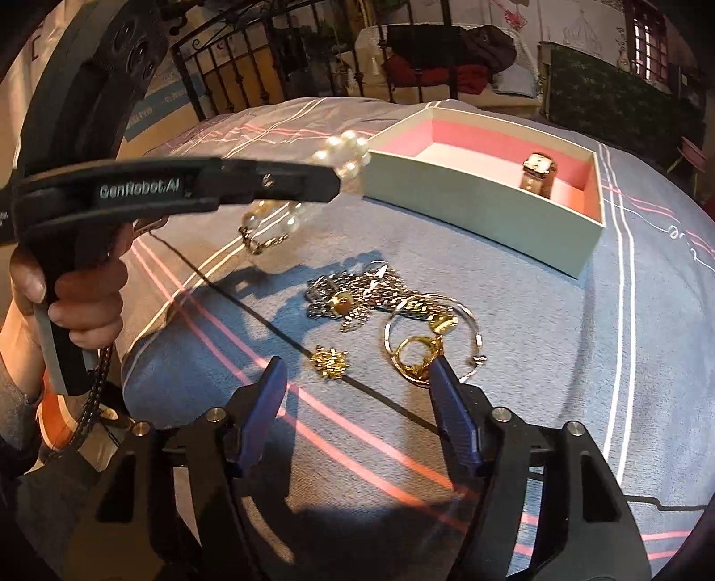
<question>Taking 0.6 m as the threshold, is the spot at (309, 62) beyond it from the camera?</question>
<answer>yes</answer>
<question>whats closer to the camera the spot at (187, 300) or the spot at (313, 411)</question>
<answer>spot at (313, 411)</answer>
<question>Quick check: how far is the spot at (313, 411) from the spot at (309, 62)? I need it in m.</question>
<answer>1.912</answer>
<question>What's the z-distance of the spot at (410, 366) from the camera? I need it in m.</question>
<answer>0.132</answer>
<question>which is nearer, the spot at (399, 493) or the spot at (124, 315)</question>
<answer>spot at (399, 493)</answer>
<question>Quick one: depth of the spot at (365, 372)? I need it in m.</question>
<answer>0.134</answer>
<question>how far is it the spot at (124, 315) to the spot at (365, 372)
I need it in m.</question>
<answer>0.240</answer>
